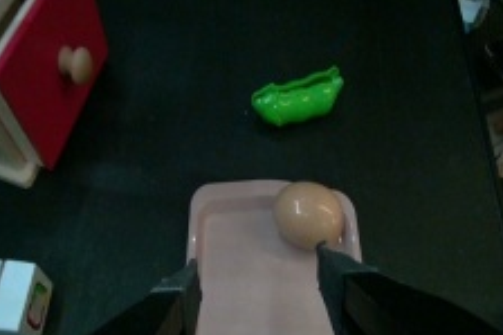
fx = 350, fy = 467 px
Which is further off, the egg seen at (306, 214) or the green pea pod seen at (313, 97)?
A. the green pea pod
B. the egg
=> A
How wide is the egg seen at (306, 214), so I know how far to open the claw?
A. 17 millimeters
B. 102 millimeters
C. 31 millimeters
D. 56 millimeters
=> D
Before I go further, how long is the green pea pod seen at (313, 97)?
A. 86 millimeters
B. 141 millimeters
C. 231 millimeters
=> A
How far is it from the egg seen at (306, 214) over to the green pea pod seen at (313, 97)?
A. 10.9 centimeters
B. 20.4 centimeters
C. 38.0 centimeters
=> A
